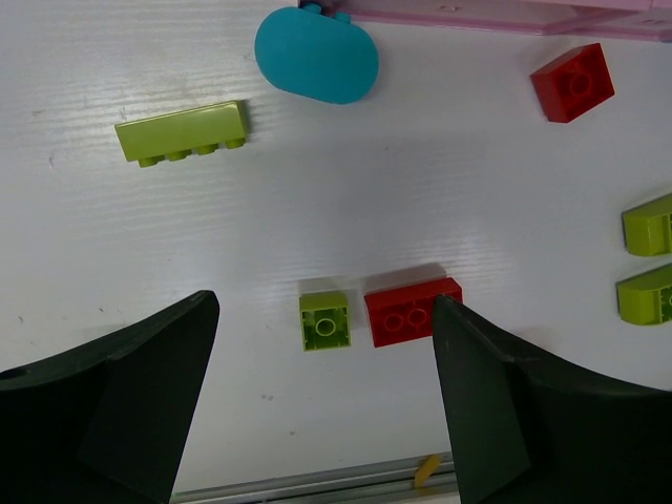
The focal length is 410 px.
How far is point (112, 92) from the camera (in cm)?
22.9
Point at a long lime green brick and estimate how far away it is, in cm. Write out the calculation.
Position in the image: (173, 135)
Edge pixels: (121, 147), (244, 122)
Span in pixels = sqrt((244 - 121)^2 + (147 - 122)^2) = 126 px
Actual span ≈ 6.4 cm
Distance from the camera = focal length * actual span / span in pixels = 410 * 6.4 / 126 = 20.8 cm
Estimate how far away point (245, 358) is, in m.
0.298
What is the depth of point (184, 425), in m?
0.119
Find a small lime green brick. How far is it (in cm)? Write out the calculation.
Position in the image: (645, 294)
Edge pixels: (644, 273), (644, 324)
Span in pixels = 324 - 273 = 51 px
Actual span ≈ 3.8 cm
Distance from the camera = focal length * actual span / span in pixels = 410 * 3.8 / 51 = 30.5 cm
